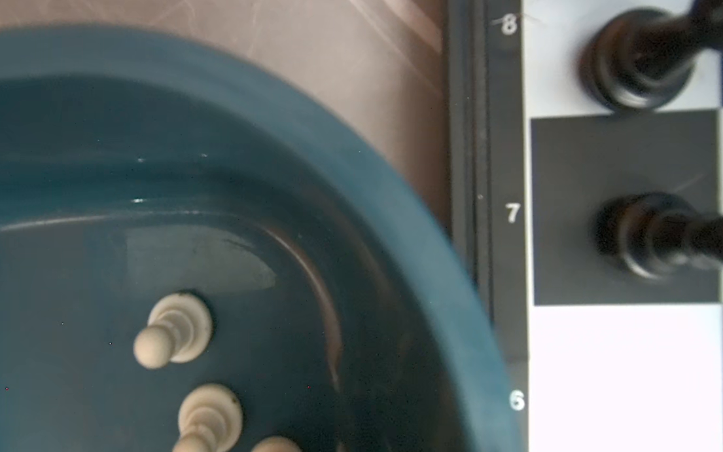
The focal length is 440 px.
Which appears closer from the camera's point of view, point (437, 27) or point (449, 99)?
point (449, 99)

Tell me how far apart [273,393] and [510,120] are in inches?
3.11

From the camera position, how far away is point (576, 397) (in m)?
0.098

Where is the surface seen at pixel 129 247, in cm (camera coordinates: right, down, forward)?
(-5.8, 0.5, 10.1)

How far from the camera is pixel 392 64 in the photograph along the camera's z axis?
114 millimetres

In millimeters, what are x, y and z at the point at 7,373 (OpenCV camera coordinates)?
(-93, 36, 99)

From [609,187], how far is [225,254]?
83 millimetres

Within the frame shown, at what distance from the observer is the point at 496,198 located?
96mm

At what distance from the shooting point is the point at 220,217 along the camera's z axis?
104mm

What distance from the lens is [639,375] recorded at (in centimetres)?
9.9

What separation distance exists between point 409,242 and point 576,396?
0.070 m

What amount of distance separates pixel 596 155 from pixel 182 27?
9.9 centimetres

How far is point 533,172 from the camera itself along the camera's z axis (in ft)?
0.317

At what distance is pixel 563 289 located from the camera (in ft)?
0.320

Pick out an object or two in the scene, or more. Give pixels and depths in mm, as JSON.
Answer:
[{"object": "white pawn", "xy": [277, 449], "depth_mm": 104}]

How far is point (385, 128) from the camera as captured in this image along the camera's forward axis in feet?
0.372
